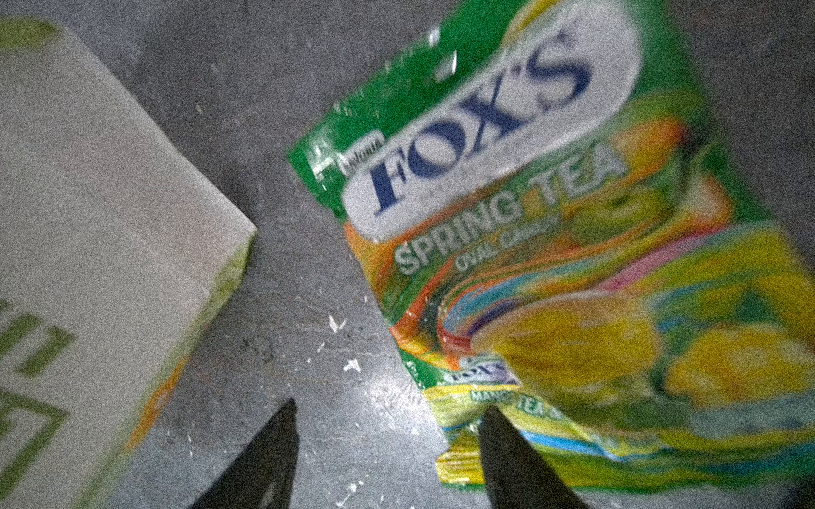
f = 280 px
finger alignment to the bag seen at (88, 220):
117 millimetres to the left, then 48 millimetres up
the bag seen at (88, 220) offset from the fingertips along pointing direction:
45 millimetres
